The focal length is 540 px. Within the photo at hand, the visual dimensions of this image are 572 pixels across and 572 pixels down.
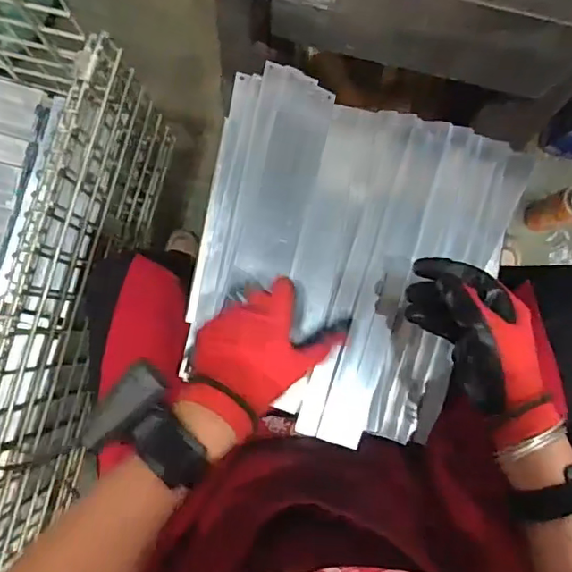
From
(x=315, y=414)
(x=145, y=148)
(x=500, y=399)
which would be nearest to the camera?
(x=500, y=399)

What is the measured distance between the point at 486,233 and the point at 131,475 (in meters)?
0.415

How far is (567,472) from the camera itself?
391mm

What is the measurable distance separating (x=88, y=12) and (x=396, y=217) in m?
0.953

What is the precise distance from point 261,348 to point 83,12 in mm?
1052

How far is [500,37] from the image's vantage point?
49.8 cm

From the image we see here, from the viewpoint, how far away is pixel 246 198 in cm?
55.5

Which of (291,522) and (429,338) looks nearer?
(291,522)

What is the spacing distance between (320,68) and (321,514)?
0.915 meters

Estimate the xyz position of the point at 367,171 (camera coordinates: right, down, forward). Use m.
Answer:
(0.088, -0.123, 0.573)

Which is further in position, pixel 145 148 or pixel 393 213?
pixel 145 148

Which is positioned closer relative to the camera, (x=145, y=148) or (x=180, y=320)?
(x=180, y=320)

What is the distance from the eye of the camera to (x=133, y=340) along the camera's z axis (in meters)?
0.560

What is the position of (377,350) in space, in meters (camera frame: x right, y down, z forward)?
(0.091, 0.064, 0.532)

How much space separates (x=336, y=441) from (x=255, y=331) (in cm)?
16.9

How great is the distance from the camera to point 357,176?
575mm

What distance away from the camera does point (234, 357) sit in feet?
1.355

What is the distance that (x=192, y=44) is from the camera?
1.108 metres

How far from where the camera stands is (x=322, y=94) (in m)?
0.589

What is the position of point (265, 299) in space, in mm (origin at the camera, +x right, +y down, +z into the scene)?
(-16, 11, 433)

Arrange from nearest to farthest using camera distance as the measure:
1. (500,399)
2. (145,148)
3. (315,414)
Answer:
(500,399), (315,414), (145,148)

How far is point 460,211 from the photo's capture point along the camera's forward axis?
1.843ft

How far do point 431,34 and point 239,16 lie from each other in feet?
0.793
